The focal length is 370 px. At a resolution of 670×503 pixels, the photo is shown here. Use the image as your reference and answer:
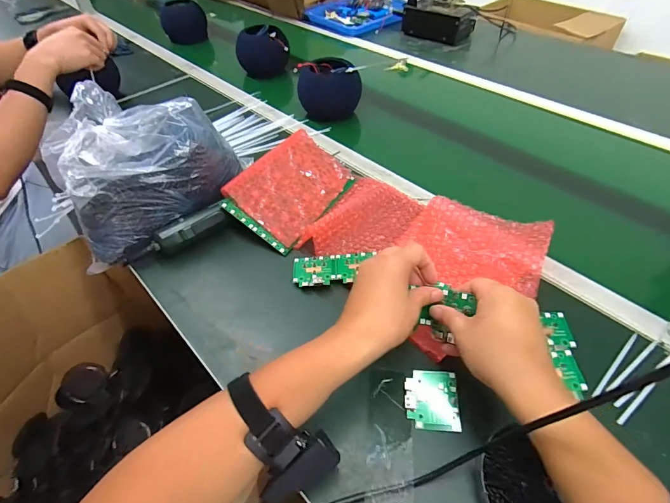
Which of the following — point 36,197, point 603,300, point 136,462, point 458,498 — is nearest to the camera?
point 136,462

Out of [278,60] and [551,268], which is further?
[278,60]

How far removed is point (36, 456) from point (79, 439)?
0.250 ft

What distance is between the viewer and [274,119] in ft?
2.67

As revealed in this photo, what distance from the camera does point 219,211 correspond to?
1.823 feet

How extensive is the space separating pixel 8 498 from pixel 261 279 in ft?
2.31

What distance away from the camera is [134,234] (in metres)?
0.53

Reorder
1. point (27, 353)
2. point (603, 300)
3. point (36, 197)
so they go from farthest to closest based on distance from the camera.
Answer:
point (36, 197) > point (27, 353) > point (603, 300)

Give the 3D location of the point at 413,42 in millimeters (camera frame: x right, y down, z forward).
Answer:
(231, -613, 1118)

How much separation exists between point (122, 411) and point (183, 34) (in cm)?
107.4

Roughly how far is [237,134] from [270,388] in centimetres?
61.5

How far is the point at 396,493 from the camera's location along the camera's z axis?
1.112ft

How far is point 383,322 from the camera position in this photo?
0.33 m

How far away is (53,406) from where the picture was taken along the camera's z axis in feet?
2.71

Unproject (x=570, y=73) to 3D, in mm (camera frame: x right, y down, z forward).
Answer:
(676, -510, 1100)

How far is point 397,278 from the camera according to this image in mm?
354

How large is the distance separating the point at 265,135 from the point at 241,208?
0.934ft

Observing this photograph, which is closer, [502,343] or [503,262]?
[502,343]

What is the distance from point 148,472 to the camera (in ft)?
0.90

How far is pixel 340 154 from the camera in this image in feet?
2.29

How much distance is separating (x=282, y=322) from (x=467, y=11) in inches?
41.46

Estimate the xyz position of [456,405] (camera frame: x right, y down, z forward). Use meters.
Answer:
(0.127, 0.160, 0.388)

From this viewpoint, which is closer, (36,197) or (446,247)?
(446,247)
